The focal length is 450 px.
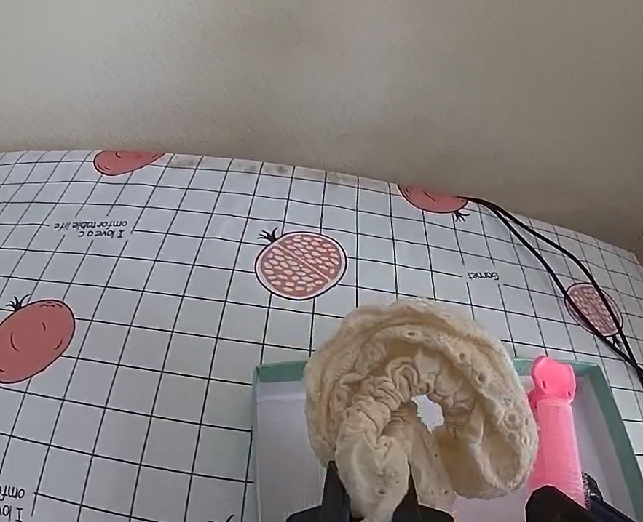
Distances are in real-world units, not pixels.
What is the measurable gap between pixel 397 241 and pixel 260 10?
0.254 metres

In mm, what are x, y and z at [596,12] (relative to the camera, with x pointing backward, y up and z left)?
(-324, 259, -247)

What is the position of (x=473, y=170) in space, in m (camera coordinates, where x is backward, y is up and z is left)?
(-0.466, 0.104, -0.162)

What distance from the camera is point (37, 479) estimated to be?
189mm

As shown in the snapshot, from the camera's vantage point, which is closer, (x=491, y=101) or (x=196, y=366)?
(x=196, y=366)

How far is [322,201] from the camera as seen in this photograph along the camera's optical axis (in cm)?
38.5

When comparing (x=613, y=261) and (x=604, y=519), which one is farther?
(x=613, y=261)

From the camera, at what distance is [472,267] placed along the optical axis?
35.6cm

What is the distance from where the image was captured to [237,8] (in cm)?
37.1

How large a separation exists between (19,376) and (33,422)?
0.120ft

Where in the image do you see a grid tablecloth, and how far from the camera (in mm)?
(73,413), 222 mm

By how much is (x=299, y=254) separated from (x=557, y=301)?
0.221 m

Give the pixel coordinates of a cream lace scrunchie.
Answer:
(423,402)

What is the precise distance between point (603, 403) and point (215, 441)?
0.253 m

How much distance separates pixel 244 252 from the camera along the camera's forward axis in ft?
1.081

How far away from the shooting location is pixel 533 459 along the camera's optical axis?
0.342 ft

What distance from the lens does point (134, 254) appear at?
1.032 feet

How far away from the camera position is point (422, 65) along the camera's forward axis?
398 mm

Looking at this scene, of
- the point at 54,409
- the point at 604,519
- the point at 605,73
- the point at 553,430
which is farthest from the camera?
the point at 605,73
